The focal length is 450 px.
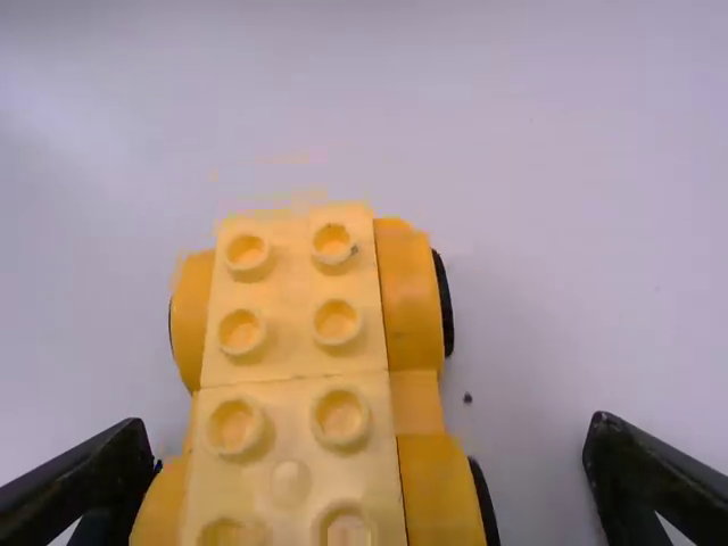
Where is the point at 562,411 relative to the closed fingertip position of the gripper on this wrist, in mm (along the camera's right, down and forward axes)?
(45, -4, 7)

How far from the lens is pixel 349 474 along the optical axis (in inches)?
2.51

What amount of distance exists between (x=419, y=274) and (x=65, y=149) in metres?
0.152

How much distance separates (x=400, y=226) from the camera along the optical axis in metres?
0.094

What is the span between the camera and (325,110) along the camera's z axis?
163mm

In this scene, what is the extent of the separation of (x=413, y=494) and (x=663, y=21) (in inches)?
8.00

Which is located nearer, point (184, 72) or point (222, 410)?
point (222, 410)

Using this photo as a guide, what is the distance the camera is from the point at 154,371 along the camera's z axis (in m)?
0.116

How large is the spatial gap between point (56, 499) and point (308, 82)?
154 mm

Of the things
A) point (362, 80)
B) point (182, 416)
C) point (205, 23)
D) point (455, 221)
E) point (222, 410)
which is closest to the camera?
point (222, 410)

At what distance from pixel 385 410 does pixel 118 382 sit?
0.082 m

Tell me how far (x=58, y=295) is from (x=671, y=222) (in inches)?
7.06

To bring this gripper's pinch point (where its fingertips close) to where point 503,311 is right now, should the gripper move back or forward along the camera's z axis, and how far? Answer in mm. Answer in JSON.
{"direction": "forward", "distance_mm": 21}

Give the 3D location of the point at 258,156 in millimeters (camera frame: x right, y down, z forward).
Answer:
(-37, -42, 154)

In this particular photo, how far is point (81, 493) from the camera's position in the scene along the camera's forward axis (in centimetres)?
7.3

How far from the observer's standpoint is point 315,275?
0.081 meters

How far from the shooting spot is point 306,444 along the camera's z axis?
0.217ft

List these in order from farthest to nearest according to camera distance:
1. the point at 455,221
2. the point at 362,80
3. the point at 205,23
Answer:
the point at 205,23 > the point at 362,80 > the point at 455,221

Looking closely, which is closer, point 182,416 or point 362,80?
point 182,416

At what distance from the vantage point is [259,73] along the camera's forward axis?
0.178m

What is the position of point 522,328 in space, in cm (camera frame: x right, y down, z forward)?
(4.0, 1.3, 11.3)

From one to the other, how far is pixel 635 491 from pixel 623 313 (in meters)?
0.049

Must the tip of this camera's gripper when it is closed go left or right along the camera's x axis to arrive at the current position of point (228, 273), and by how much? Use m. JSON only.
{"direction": "left", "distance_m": 0.026}

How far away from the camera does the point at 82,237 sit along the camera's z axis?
5.58 inches

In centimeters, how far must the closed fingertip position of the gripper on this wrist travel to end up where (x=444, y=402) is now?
2.2

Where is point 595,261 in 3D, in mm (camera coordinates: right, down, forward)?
(63, -5, 122)
